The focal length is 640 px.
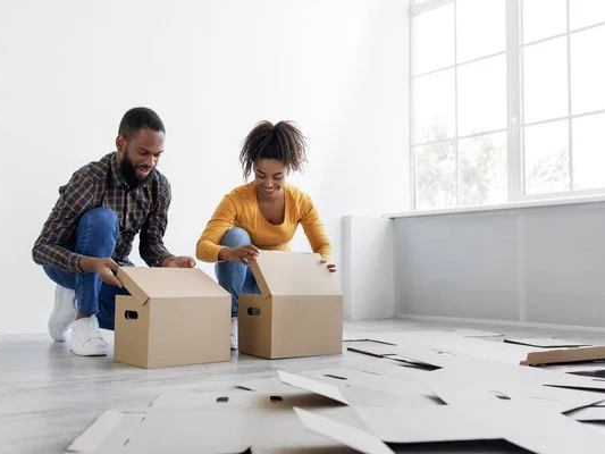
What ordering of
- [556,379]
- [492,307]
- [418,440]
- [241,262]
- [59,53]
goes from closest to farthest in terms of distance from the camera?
1. [418,440]
2. [556,379]
3. [241,262]
4. [59,53]
5. [492,307]

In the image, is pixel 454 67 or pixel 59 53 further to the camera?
pixel 454 67

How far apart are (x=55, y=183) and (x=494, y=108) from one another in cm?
232

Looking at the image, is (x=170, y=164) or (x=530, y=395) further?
(x=170, y=164)

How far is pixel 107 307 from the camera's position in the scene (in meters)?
2.02

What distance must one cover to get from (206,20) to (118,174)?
142 cm

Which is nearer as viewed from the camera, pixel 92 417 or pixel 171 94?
pixel 92 417

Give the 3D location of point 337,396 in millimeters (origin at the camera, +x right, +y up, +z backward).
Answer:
(59, -283, -1071)

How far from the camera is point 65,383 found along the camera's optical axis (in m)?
1.36

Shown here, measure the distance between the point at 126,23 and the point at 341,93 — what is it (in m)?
1.29

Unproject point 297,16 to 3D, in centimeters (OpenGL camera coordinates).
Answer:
(-2, 113, -345)

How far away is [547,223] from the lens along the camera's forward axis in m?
2.98

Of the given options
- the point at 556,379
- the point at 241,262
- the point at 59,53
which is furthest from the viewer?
the point at 59,53

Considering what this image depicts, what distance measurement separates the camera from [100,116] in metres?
2.72

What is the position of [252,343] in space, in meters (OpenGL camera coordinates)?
(-0.14, -0.33, -1.83)

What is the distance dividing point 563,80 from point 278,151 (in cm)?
189

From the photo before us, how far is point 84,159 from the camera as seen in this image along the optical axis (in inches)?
105

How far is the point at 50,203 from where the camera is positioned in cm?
259

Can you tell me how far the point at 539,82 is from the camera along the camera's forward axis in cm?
333

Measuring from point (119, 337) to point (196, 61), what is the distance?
173cm

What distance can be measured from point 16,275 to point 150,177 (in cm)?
88

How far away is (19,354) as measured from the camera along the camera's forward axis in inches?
72.0

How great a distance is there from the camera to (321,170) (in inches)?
138
